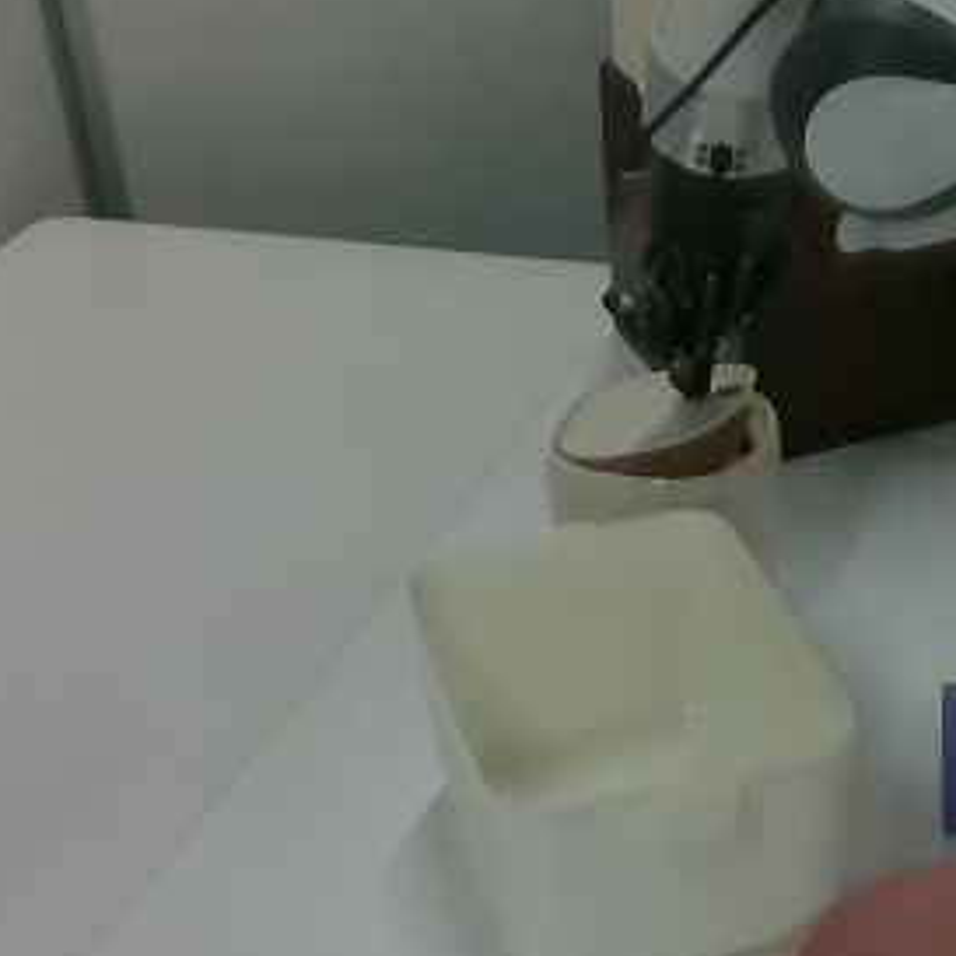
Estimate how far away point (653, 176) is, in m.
1.11
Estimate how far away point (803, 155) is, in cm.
94.8
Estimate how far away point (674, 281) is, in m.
1.15
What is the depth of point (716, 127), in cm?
104.8
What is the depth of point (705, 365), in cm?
122.2
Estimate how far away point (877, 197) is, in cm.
94.8
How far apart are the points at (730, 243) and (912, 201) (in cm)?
17.9
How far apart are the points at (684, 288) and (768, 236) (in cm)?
5.7
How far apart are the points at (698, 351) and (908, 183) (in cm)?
27.6
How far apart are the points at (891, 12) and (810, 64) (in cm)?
4.0
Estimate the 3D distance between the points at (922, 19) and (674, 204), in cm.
21.6
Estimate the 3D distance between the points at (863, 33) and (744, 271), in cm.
25.9
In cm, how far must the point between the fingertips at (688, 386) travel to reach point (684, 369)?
2.9
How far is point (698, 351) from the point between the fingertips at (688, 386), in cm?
4.6
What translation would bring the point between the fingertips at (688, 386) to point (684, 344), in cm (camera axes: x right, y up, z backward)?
-0.4, 1.6, 4.6
